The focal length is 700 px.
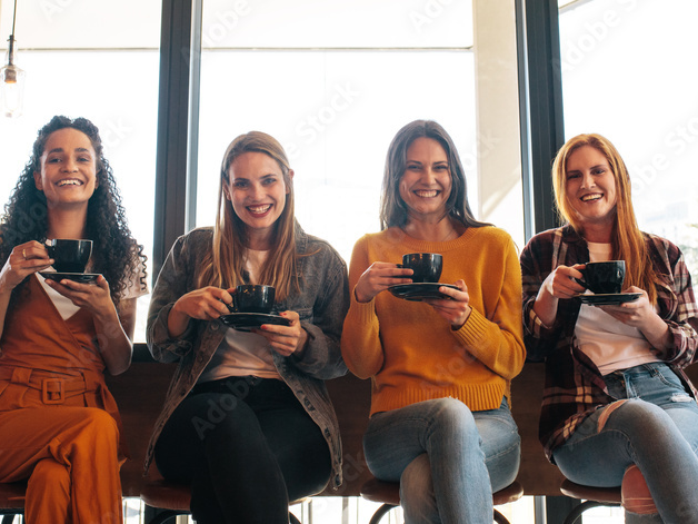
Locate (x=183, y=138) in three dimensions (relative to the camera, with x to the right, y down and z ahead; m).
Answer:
(-0.57, -0.43, 2.44)

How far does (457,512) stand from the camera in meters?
1.29

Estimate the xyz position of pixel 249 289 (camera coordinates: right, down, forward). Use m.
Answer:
(-0.21, 0.06, 1.46)

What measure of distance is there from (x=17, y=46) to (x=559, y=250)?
2.05 meters

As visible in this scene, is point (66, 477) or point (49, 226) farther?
point (49, 226)

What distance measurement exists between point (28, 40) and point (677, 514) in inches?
105

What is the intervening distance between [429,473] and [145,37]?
2002 mm

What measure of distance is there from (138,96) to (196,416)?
152 cm

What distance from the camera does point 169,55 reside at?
2.51 meters

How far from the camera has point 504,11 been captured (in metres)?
2.69

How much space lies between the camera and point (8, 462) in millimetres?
1477

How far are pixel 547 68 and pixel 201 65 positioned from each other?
1270mm

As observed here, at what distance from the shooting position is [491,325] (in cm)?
162

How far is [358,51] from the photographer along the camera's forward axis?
2.85 metres

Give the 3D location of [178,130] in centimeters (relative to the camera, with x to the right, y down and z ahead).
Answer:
(-60, -46, 245)

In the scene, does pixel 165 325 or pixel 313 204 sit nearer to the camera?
pixel 165 325

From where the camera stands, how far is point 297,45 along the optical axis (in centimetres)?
284

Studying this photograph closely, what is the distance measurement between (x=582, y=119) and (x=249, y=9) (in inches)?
53.8

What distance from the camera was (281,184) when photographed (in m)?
1.79

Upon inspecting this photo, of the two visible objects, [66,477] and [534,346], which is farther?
[534,346]

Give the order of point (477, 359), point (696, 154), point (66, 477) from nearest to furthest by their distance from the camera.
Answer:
point (66, 477) → point (477, 359) → point (696, 154)

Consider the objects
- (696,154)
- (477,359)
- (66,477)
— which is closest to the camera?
(66,477)

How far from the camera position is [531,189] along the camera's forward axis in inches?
95.7
